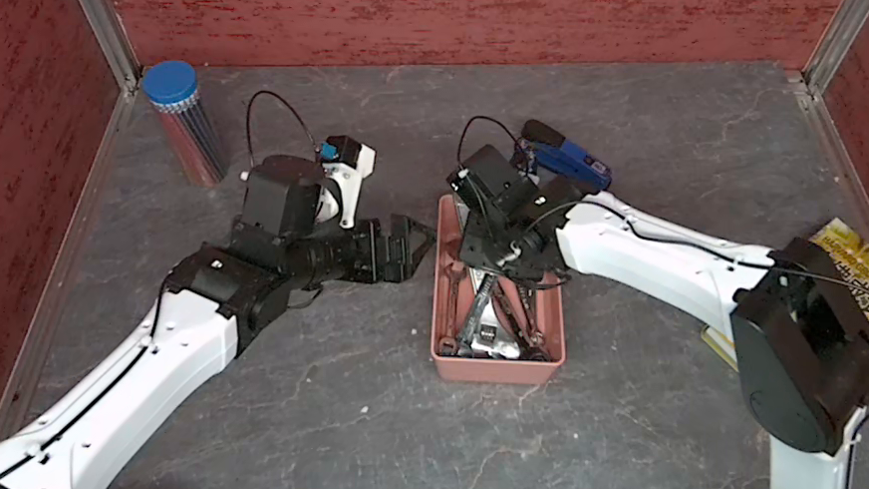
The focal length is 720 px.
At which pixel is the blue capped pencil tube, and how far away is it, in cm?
(170, 88), 93.7 cm
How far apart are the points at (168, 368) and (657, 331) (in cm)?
64.8
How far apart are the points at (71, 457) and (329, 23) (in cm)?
84.9
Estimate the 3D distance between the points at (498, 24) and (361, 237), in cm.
59.0
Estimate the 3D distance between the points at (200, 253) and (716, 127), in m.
0.864
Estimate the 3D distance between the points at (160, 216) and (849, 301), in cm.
88.2
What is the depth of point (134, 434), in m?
0.483
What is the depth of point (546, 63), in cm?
125.4
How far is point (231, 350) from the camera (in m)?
0.567
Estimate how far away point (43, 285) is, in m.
1.028
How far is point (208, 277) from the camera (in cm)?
58.2
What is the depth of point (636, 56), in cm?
125.3
